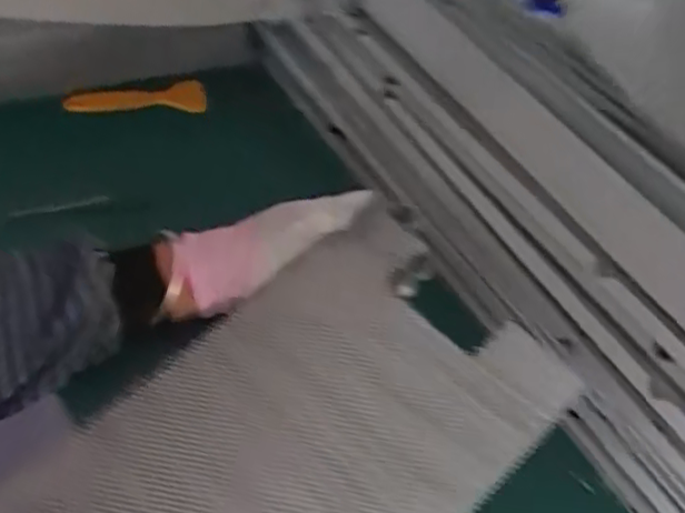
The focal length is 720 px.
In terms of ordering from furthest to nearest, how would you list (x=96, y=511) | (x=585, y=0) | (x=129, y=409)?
(x=585, y=0) → (x=129, y=409) → (x=96, y=511)

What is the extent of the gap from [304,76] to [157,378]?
0.376m

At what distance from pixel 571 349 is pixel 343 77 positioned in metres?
0.339

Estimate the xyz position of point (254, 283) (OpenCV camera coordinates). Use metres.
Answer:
(-0.063, 0.019, 0.509)

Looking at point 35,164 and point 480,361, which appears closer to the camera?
point 480,361

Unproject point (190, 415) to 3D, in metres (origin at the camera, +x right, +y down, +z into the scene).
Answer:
(-0.097, 0.102, 0.461)

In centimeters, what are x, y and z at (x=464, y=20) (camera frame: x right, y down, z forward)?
(11.8, -22.9, 69.5)

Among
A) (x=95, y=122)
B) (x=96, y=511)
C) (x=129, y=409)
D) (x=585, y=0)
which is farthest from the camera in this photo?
(x=95, y=122)

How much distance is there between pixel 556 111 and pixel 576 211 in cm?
8.9

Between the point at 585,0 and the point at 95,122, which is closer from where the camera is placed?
the point at 585,0

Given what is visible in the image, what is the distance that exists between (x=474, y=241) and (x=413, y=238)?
0.073 meters

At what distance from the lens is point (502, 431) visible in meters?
0.435

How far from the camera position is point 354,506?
1.379 feet

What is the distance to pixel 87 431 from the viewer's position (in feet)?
1.497

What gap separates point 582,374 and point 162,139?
1.529 ft

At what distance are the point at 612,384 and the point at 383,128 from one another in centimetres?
29.8

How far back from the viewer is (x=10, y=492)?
1.392 feet

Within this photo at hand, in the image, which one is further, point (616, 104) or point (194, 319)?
point (616, 104)

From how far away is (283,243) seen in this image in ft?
1.677

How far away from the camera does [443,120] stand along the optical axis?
660mm

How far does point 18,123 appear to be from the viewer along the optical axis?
728 mm

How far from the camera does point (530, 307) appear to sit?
20.76 inches

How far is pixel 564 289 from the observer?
1.750 ft
